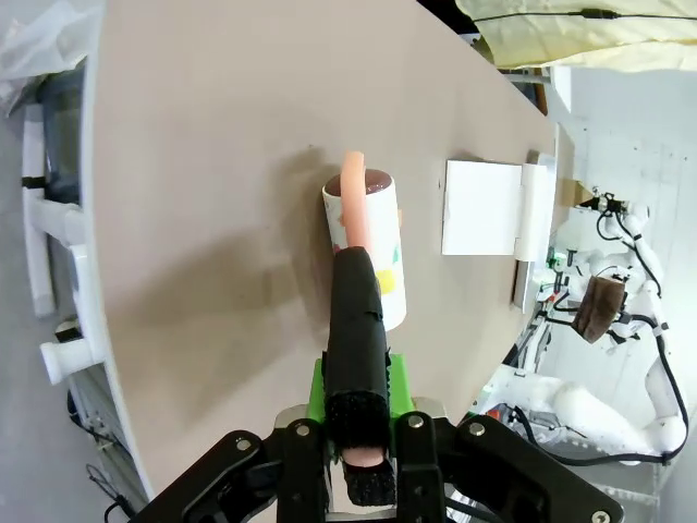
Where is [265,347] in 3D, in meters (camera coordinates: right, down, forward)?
(-0.054, 0.039, 0.228)

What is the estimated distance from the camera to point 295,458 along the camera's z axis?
0.10 meters

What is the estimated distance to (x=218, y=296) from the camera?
0.19m

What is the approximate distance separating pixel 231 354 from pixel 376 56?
0.23m

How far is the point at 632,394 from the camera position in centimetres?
328.4

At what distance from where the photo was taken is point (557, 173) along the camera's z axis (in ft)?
6.54

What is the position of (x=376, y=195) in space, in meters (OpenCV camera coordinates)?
(0.011, -0.046, 0.207)

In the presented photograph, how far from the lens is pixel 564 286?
2090mm

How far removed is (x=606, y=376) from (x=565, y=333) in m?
0.66

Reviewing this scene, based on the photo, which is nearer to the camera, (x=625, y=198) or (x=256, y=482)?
(x=256, y=482)

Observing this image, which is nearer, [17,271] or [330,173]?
[330,173]

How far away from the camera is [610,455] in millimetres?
859

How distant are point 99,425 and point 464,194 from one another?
0.94 m

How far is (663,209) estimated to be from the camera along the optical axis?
111.85 inches

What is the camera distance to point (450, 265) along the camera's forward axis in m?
0.45

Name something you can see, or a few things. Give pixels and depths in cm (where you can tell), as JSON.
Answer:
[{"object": "table", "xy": [219, 163], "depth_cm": 17.6}, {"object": "roller", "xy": [376, 245]}]

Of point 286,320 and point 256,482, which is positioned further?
point 286,320

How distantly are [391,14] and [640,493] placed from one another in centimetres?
455.1
